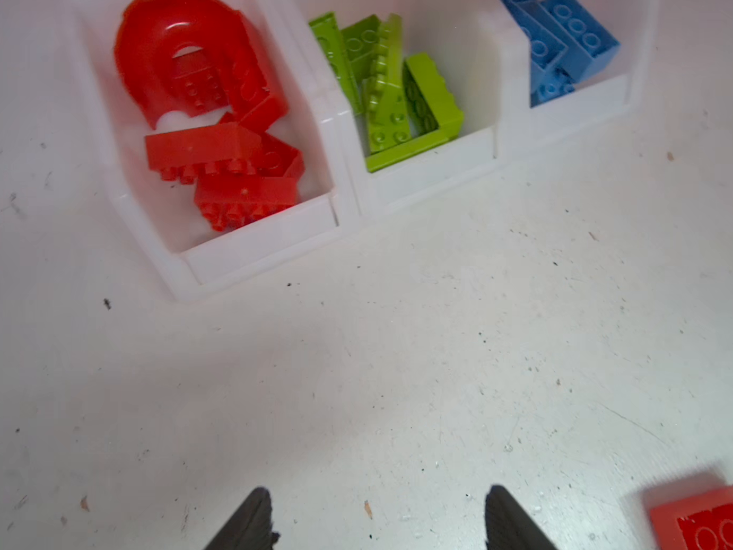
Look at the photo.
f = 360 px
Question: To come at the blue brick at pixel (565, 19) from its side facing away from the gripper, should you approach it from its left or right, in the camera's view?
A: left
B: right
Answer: B: right

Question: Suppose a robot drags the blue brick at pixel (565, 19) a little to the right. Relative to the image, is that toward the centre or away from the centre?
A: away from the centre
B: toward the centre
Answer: A: away from the centre

